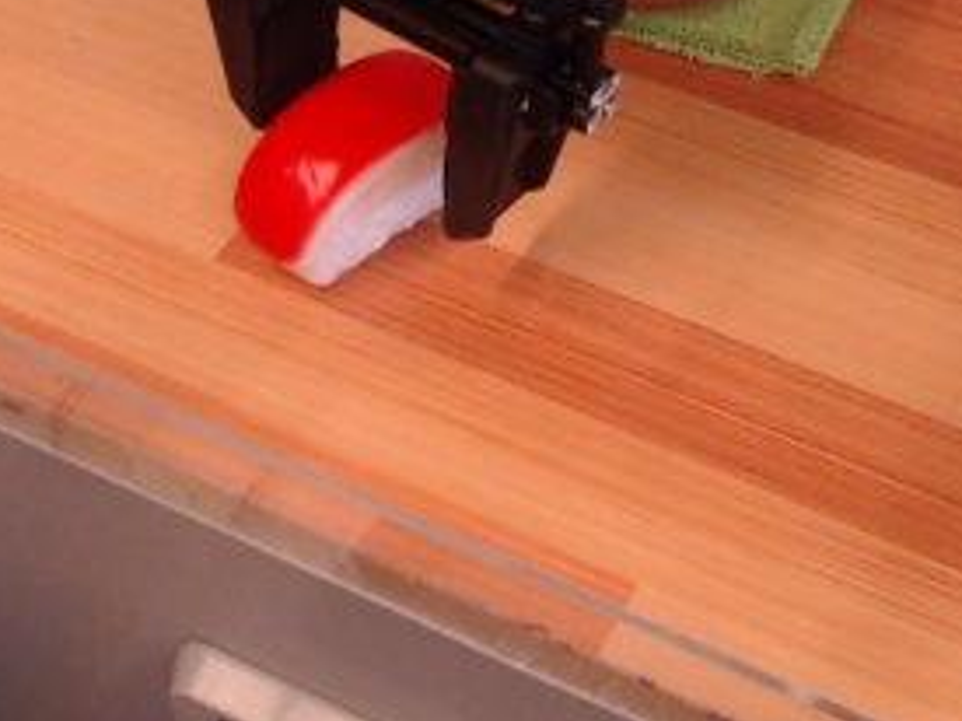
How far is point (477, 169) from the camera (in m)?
0.42
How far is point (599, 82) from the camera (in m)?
0.40
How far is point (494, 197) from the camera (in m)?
0.42
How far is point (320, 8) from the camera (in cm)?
45.8
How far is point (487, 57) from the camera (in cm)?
40.0
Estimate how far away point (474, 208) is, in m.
0.43
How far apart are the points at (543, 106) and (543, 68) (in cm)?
1.1
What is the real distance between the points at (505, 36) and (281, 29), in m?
0.07
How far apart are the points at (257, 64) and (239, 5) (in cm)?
1.7
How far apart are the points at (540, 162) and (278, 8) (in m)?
0.06
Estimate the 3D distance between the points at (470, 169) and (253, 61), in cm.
5.7
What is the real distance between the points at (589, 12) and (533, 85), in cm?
2.1
